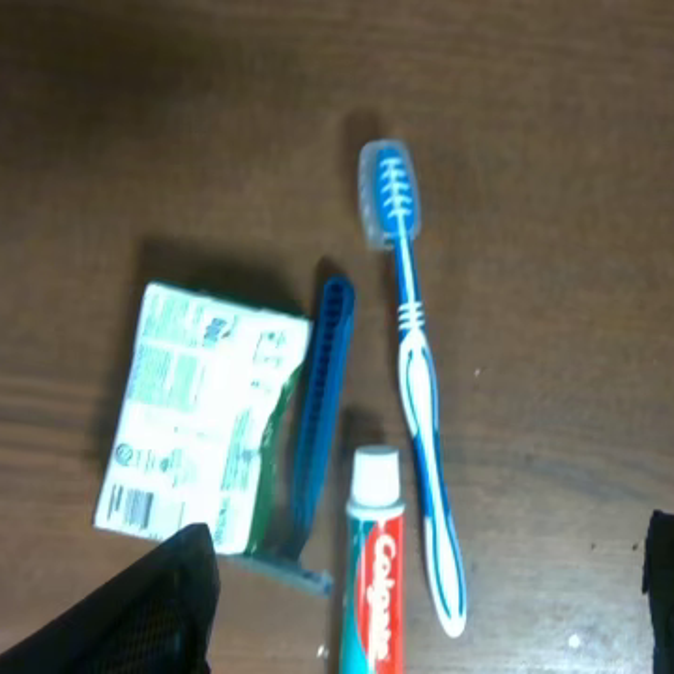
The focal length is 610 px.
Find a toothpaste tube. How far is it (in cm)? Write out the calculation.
Position in the image: (369, 545)
Endpoints: (348, 559), (401, 560)
Apparent size = sqrt((401 - 348)^2 + (560 - 559)^2) = 53 px
True size ≈ 1.9 cm
Distance from the camera = focal length * true size / apparent size = 610 * 1.9 / 53 = 21.9 cm
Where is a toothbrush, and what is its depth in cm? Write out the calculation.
Position in the image: (390, 212)
Endpoints: (378, 140), (461, 633)
Apparent size = sqrt((461 - 378)^2 + (633 - 140)^2) = 500 px
True size ≈ 19.1 cm
Distance from the camera = focal length * true size / apparent size = 610 * 19.1 / 500 = 23.3 cm
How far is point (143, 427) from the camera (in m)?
0.201
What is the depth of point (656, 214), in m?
0.246
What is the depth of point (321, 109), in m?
0.237
